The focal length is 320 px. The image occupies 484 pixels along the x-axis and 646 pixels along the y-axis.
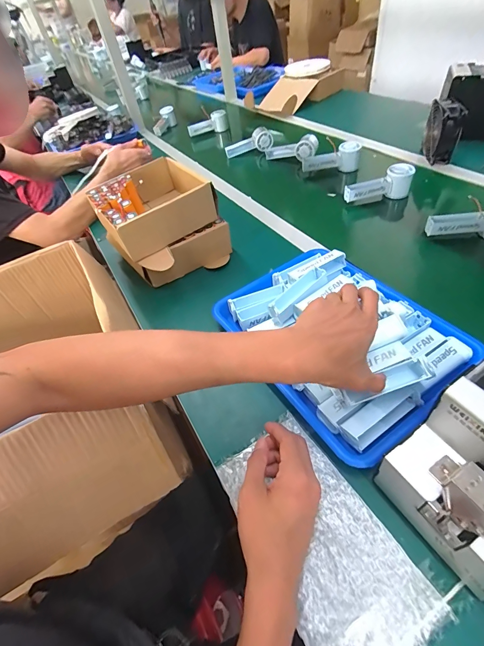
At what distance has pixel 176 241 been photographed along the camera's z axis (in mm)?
597

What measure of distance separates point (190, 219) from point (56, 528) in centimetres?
48.5

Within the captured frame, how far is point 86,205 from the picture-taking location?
0.801 meters

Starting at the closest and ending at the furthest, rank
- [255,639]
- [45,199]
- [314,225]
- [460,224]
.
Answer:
[255,639] < [460,224] < [314,225] < [45,199]

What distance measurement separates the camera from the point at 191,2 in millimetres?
2032

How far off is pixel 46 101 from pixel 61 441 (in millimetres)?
1747

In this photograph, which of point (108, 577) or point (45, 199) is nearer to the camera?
point (108, 577)

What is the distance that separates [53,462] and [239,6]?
211.5cm

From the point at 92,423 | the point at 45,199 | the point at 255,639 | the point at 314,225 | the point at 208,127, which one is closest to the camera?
the point at 255,639

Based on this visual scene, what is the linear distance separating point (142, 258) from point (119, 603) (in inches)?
20.47

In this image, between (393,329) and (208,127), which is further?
(208,127)

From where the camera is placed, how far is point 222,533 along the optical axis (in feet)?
1.859

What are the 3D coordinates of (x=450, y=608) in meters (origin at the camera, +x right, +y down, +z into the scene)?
(0.184, 0.252, 0.285)

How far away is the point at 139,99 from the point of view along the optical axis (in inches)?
66.84

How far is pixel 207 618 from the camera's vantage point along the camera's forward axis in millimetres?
554

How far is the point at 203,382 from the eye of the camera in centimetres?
30.7

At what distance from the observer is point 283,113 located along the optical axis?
1.171 metres

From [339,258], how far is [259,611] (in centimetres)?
47.1

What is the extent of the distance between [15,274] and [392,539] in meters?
0.701

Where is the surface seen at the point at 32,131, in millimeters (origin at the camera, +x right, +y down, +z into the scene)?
(-945, -862, 1448)

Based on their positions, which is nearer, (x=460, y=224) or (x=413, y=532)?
(x=413, y=532)

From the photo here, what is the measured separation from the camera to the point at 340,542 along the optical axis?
32.6 cm

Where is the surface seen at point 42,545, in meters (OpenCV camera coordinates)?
(-0.228, 0.255, 0.368)
